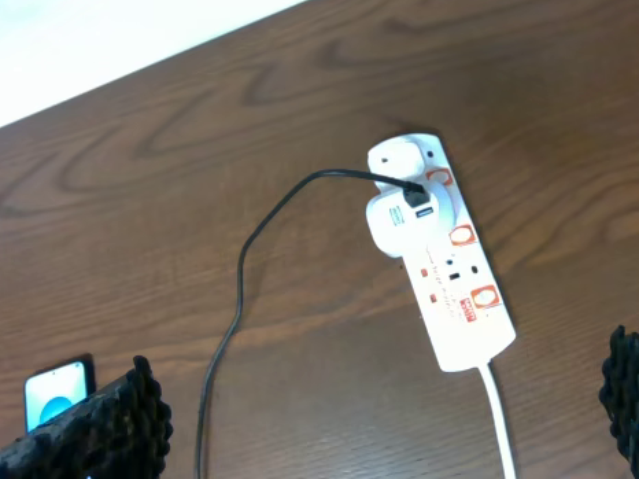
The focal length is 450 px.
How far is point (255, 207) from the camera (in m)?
0.446
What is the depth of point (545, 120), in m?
0.406
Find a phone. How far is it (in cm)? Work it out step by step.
Position in the image: (61, 384)
Edges: (25, 406), (93, 367)
Apparent span = sqrt((93 - 25)^2 + (406 - 367)^2) = 78 px
True span ≈ 7.6 cm
Distance = focal length * true span / apparent span = 450 * 7.6 / 78 = 43.8 cm
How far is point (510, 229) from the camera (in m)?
0.389
